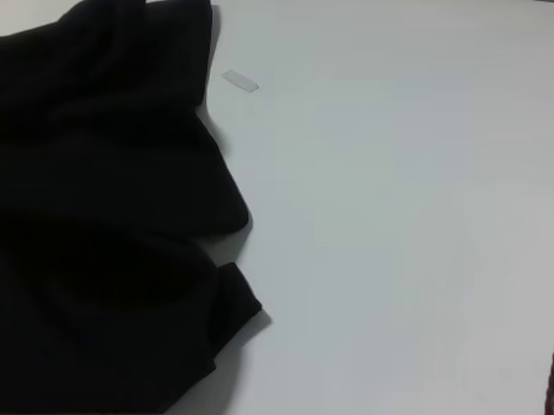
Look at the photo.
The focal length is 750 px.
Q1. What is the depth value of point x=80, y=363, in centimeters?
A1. 38 cm

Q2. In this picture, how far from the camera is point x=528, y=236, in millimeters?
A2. 504 mm

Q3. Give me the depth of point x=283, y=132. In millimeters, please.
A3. 559 mm

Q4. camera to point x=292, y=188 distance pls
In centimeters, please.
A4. 52 cm

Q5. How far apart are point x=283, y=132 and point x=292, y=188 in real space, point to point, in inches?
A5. 2 in

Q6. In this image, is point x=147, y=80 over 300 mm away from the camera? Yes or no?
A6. yes

